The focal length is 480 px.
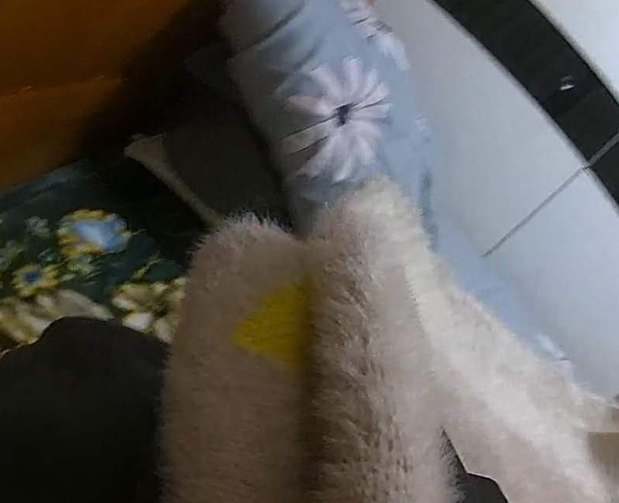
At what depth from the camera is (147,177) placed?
0.589 m

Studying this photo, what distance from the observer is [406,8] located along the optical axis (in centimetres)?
155.9

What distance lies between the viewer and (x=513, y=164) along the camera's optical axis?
1.676 m

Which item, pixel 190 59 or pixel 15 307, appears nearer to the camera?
pixel 15 307

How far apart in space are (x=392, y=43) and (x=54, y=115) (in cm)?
48.0

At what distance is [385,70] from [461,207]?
127.8 centimetres

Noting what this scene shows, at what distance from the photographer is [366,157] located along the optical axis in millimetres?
515

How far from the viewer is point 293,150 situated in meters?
0.471

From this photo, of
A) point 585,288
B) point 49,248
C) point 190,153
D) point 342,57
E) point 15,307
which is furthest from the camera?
point 585,288

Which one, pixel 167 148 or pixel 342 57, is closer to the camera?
pixel 342 57

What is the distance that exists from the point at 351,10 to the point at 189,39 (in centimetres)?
24.0

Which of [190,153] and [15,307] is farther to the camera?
[190,153]

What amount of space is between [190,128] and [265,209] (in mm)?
134

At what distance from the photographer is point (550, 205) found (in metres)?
1.693

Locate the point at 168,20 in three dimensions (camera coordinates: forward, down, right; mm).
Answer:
(440, -242, -143)

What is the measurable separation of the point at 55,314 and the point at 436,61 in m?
1.596

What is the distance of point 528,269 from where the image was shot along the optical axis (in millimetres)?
1796

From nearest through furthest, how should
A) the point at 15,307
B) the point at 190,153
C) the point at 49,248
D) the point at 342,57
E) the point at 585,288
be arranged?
the point at 15,307
the point at 49,248
the point at 342,57
the point at 190,153
the point at 585,288

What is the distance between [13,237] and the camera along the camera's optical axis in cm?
38.3

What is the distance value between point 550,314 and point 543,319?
0.039 metres

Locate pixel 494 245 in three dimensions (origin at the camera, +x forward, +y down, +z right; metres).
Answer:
(1.795, -0.035, 0.730)

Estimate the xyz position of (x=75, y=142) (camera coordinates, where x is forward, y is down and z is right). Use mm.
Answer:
(488, -130, -263)

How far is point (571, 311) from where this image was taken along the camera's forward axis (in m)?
1.811
